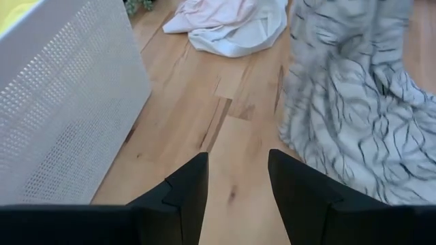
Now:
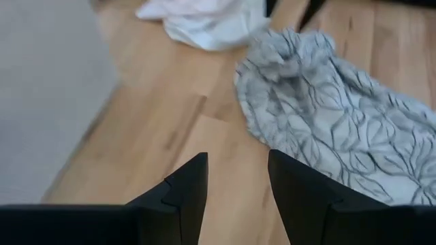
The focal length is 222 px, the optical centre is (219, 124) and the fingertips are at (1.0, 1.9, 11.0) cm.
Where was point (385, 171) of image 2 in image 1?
[419, 178]
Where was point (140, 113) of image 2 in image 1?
[172, 117]
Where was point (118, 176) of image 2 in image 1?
[156, 173]
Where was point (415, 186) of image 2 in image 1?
out of view
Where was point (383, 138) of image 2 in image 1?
[413, 146]
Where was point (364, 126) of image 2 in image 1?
[390, 137]
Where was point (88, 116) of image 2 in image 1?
[128, 121]
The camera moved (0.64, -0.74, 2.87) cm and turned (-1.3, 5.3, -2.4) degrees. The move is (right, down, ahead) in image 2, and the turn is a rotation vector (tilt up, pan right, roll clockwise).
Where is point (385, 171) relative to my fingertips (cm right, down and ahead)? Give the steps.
Match in image 1: (419, 178)
Lens distortion: small
Without the rotation = (419, 178) rotated by (1.3, -5.3, 2.4) degrees = (382, 176)
Disparity in y = 176 - 171 = 5 px, too small to triangulate
Estimated depth ≈ 22.7 cm
Right of the camera ≈ 17.2 cm
Down from the camera ≈ 4.9 cm
From the fingertips = (right, down, depth) - fingertips = (17.2, 4.9, 22.7) - (1.0, 1.9, 11.0) = (16.2, 3.0, 11.7) cm
Would closing now pinch that exact spot? no
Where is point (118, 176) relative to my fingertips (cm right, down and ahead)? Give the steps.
Match in image 1: (156, 173)
Lens distortion: small
Without the rotation = (156, 173) rotated by (1.3, -5.3, 2.4) degrees = (132, 166)
Disparity in x = 132 - 118 = 14 px
Pixels from centre = 132 - 219 = -87 px
Depth = (focal length × move right - pixels from centre × move ahead) / disparity = (222 × 0.64 - (-87) × 2.87) / 14 = (142.08 - (-249.69)) / 14 = 391.77 / 14 = 28.0 cm
Right of the camera ≈ -12.9 cm
Down from the camera ≈ 6.6 cm
From the fingertips = (right, down, depth) - fingertips = (-12.9, 6.6, 28.0) - (1.0, 1.9, 11.0) = (-13.9, 4.7, 17.0) cm
Would closing now pinch that exact spot? no
